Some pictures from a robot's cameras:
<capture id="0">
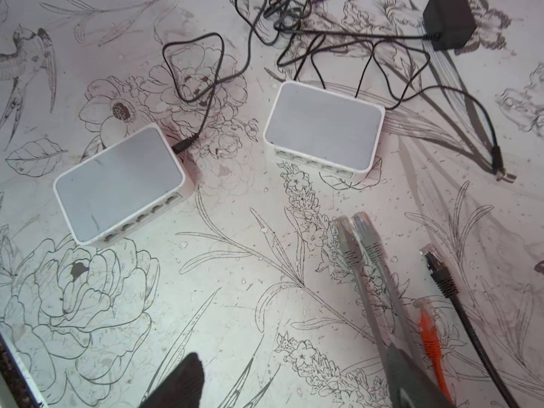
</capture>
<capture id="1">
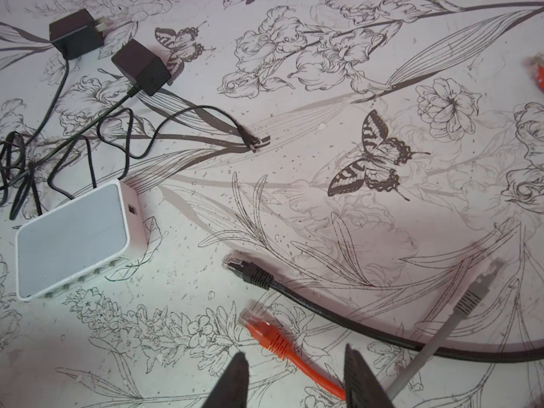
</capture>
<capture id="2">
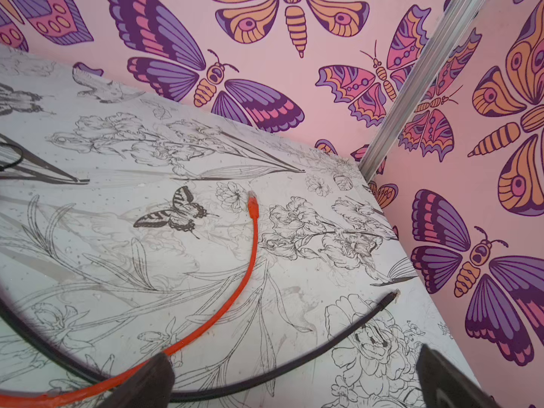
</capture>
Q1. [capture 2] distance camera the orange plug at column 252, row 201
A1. I'd estimate 358mm.

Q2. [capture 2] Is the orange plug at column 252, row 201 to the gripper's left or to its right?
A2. Left, as far as I can tell.

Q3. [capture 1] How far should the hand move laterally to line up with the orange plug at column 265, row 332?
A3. About 19mm to the left, I think.

